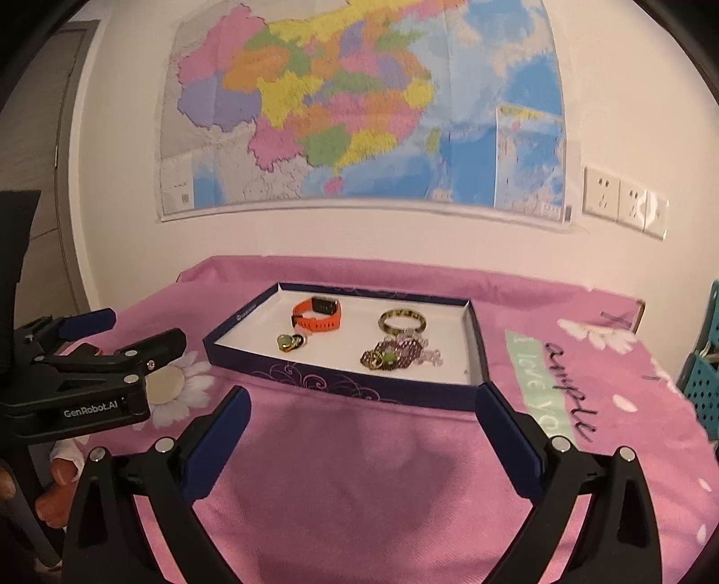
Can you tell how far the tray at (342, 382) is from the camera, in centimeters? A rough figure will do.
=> That's 24 centimeters.
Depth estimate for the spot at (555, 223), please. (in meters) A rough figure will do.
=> Around 0.38 meters.
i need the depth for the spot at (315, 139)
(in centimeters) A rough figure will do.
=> About 42 centimeters.
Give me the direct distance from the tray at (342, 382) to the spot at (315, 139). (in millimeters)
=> My estimate is 415 millimeters.
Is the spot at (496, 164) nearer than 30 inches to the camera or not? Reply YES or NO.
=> YES
